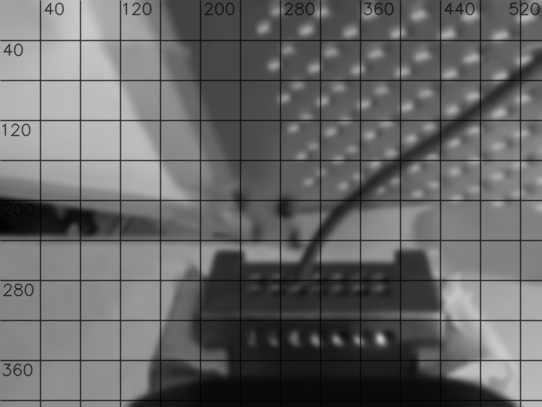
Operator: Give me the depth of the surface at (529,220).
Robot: Approximately 13.5 in
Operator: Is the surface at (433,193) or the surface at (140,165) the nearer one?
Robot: The surface at (433,193)
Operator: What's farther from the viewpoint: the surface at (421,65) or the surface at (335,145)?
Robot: The surface at (335,145)
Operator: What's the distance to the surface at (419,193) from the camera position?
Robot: Approximately 14.0 in
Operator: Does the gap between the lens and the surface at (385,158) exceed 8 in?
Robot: Yep
